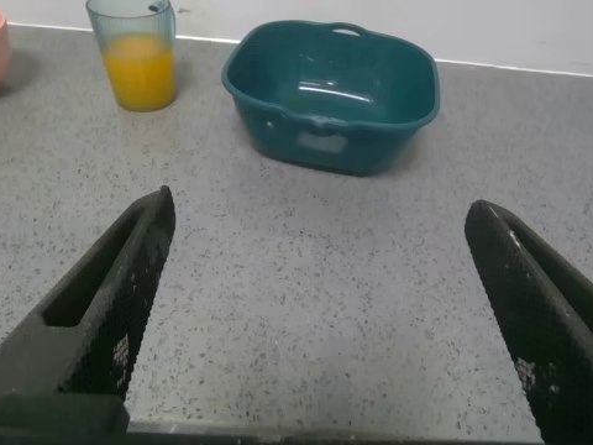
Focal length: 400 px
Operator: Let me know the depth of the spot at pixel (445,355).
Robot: around 0.343 m
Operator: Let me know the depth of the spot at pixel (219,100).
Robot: around 0.559 m
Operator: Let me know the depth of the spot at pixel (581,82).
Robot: around 0.705 m
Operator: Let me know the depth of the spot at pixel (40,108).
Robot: around 0.509 m
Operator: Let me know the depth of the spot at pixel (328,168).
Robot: around 0.485 m
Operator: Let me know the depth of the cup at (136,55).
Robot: around 0.465 m
